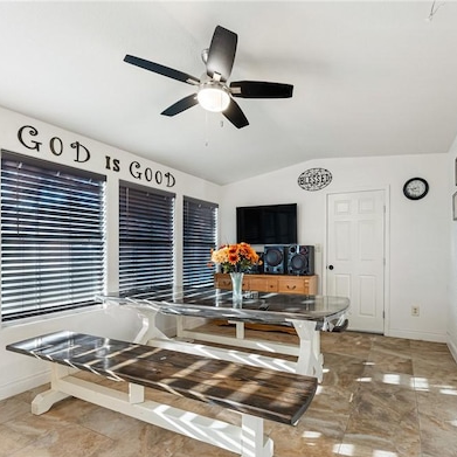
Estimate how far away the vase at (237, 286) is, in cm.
273.0
